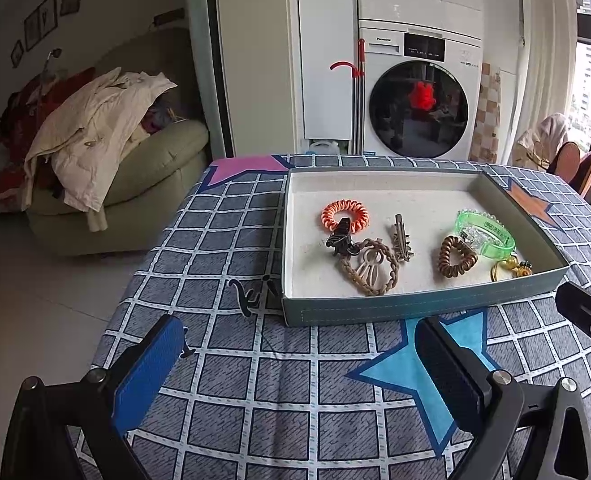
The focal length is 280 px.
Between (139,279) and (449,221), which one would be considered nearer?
(139,279)

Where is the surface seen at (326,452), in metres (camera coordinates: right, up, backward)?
(0.019, -0.129, -0.131)

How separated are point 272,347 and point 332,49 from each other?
1253 mm

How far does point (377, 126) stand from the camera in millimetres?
1176

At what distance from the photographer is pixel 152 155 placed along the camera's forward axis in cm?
78.1

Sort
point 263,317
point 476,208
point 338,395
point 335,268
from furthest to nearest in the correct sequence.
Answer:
point 476,208 > point 335,268 > point 263,317 > point 338,395

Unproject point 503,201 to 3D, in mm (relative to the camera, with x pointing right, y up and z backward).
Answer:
(281, 51, -294)

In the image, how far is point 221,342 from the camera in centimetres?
20.0

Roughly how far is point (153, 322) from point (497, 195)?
43.8 cm

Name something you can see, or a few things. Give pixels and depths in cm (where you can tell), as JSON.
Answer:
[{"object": "pale green sofa", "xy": [147, 164], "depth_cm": 77.5}, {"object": "floor", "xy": [49, 290]}]

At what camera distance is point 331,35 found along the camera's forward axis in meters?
0.97

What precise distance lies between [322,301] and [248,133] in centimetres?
98.0

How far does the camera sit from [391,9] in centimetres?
82.4

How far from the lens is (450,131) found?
3.662 ft

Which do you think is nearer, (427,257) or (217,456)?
(217,456)

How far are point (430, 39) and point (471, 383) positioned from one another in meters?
1.34

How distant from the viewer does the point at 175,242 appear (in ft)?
0.99

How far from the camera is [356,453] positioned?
128 millimetres
